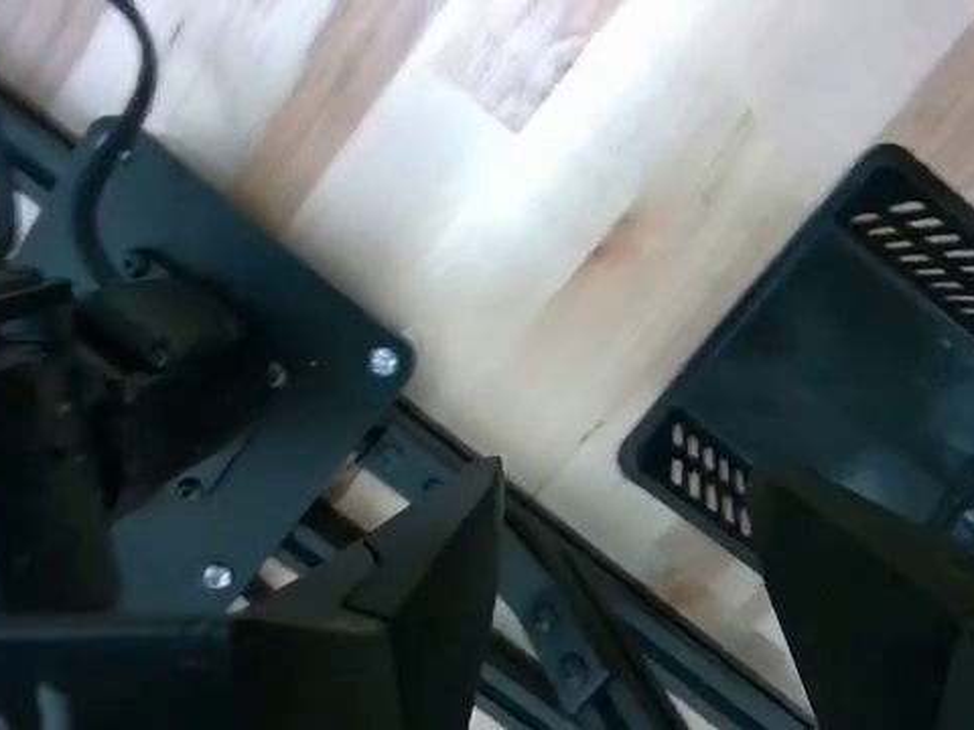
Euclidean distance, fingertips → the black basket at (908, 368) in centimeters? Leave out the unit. 16.7
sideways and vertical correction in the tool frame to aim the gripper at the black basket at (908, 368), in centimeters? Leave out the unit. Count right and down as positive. [11.1, 2.3]
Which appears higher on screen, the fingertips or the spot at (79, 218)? the spot at (79, 218)
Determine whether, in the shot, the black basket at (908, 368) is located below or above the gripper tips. above
